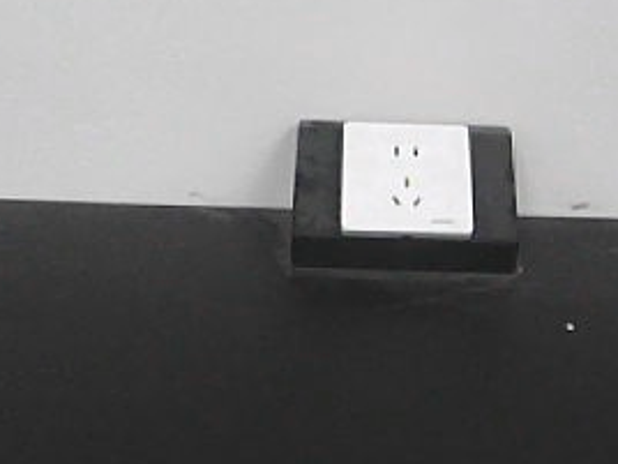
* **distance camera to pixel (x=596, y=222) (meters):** 0.797
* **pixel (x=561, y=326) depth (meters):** 0.672
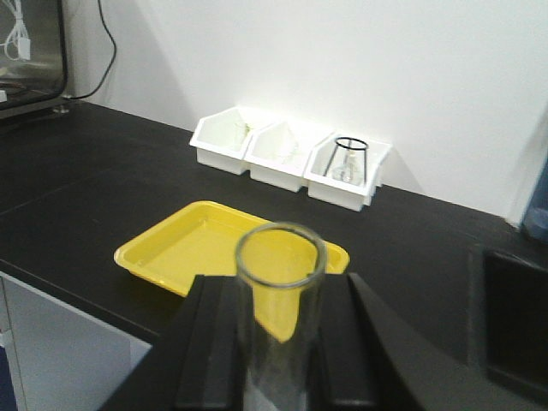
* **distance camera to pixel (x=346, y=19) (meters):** 1.063
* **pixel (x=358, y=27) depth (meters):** 1.059
